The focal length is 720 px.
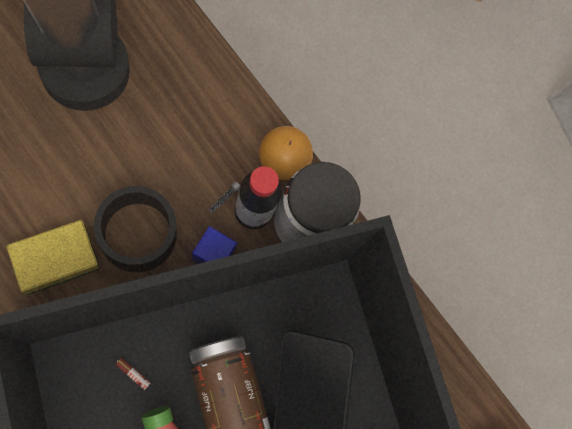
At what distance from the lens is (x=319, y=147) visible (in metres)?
1.72

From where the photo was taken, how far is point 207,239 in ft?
2.70

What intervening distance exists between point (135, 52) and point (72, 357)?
0.39 m

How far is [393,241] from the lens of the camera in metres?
0.71

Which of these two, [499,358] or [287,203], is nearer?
[287,203]

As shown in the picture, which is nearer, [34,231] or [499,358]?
[34,231]

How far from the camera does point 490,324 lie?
1663 mm

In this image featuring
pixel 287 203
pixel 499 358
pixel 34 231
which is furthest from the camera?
pixel 499 358

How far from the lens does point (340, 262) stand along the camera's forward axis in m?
0.87

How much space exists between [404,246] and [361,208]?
13.3 cm

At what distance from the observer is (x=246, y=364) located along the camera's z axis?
0.77 m

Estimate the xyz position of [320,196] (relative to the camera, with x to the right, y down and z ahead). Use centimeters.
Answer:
(3.7, -2.0, 77.5)

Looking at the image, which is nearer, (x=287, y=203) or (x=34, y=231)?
(x=287, y=203)

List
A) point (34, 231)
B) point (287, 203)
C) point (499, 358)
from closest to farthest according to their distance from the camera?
point (287, 203), point (34, 231), point (499, 358)

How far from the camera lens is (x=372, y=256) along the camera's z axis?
2.541 feet

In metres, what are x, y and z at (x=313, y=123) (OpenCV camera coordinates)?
(0.066, -0.219, 1.733)

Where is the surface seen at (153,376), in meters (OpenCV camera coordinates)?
(-0.150, 0.184, 0.809)

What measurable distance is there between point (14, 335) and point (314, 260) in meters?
0.32

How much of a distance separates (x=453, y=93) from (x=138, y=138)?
1122 mm

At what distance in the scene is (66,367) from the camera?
79.8 centimetres

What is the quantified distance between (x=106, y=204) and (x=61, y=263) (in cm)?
8.4

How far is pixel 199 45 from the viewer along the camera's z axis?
927 mm

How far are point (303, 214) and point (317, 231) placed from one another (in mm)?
23
